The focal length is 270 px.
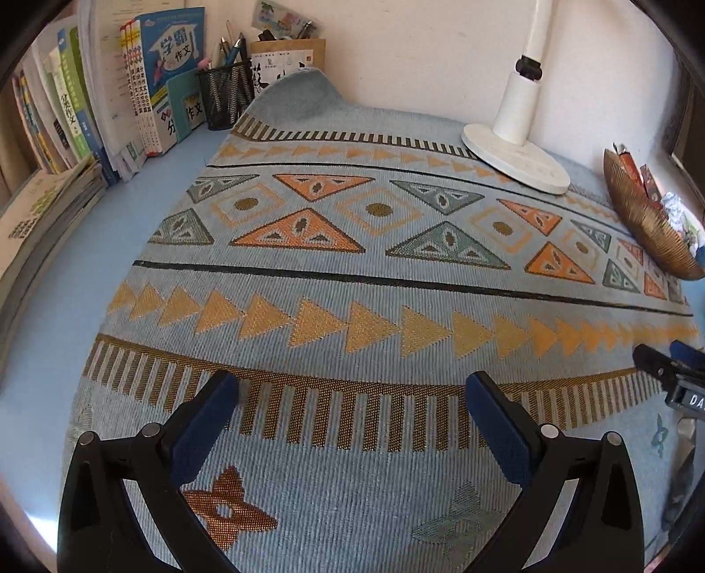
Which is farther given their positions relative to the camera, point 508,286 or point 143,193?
point 143,193

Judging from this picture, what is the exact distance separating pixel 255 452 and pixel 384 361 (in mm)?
70

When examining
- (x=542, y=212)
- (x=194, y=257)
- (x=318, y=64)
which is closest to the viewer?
(x=194, y=257)

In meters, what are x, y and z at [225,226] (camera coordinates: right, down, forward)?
(-0.086, -0.047, 0.171)

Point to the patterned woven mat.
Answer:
[375,273]

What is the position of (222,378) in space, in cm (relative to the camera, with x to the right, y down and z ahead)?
(-5.0, 3.3, 9.5)

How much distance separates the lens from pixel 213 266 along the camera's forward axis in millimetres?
149

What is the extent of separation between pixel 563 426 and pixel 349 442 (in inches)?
4.49

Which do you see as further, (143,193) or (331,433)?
(143,193)

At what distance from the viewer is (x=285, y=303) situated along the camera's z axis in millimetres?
137

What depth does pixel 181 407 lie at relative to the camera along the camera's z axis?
7.2 cm

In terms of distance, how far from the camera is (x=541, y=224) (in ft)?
0.633

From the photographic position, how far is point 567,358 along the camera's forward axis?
0.121 m

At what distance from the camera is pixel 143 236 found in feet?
0.546

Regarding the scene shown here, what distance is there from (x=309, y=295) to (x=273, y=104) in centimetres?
25.0

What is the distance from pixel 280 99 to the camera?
24.4 cm

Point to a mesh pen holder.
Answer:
[225,97]

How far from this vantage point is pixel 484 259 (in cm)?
16.1

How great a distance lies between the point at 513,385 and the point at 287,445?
0.111 metres
